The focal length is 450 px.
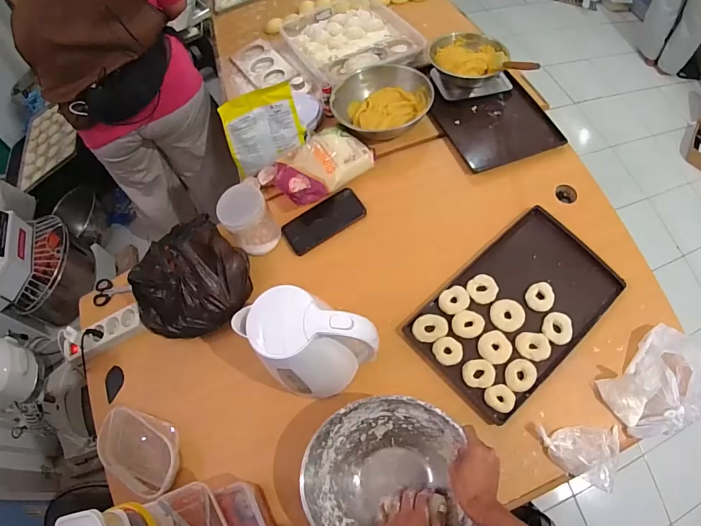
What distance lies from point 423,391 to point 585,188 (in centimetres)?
54.4

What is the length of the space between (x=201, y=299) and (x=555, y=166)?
2.513 ft

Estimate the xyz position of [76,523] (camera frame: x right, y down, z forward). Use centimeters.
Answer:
(-39.6, 32.6, 44.4)

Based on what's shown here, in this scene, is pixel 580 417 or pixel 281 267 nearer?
pixel 580 417

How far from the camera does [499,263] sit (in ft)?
2.60

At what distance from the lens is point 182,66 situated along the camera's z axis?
3.483 feet

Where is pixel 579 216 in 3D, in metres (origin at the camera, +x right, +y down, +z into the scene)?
(0.452, -0.105, 0.804)

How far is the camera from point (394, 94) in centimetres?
97.0

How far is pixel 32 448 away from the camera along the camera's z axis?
143.6 centimetres

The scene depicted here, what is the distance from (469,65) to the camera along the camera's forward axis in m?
0.93

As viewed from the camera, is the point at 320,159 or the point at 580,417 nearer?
the point at 580,417

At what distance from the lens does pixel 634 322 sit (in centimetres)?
69.5

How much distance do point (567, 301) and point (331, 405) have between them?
0.47m

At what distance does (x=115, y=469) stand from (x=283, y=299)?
0.51 metres

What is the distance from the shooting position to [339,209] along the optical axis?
88.9 cm

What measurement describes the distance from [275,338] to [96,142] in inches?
35.11

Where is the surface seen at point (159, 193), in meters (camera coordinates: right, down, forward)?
(-0.680, -0.261, 1.460)

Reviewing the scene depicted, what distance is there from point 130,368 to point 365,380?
1.630 feet

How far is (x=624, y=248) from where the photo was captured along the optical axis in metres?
0.75

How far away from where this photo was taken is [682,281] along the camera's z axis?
4.554ft
